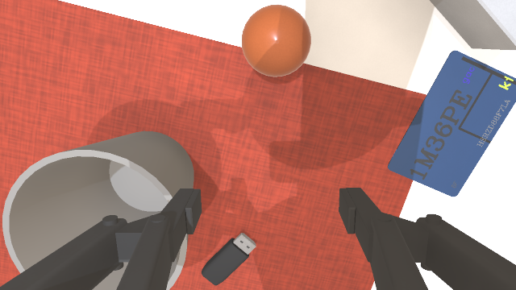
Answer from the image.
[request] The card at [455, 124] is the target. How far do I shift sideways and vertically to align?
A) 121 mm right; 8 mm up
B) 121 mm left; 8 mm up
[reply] A
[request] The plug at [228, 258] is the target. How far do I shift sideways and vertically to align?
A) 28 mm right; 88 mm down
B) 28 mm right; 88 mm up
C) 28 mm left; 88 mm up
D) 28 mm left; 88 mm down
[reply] D
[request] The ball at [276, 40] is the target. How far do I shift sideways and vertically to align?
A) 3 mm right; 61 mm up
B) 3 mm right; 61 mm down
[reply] A
